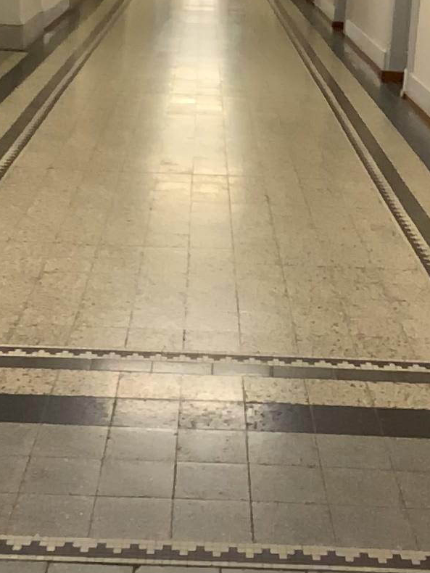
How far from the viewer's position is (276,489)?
3142mm

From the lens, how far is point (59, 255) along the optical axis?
496cm

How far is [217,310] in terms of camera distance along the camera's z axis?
14.5 ft

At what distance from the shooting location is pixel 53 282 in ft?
15.3

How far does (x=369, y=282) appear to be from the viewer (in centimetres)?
476

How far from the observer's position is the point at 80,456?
3277 mm

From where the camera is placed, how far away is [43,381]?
375cm
